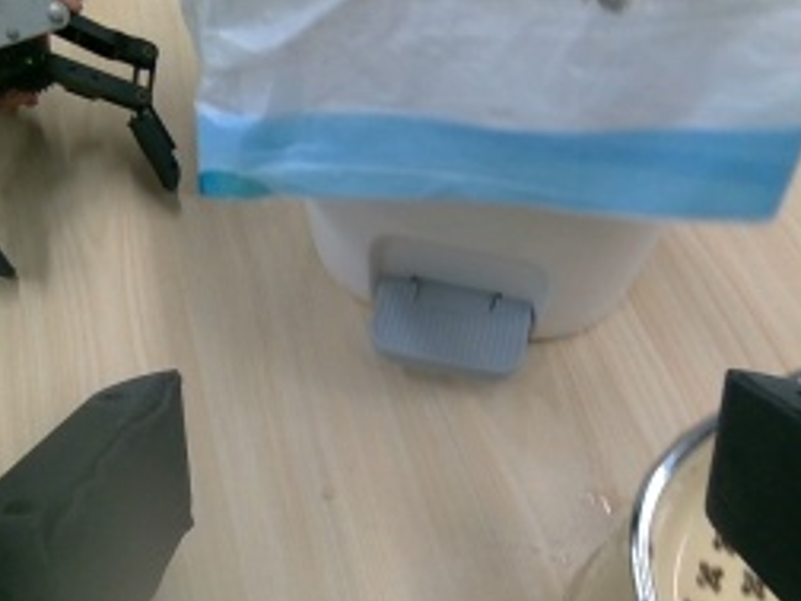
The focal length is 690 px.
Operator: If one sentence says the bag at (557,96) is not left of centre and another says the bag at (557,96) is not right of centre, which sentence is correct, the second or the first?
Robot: the first
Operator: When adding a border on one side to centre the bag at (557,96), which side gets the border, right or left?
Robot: right
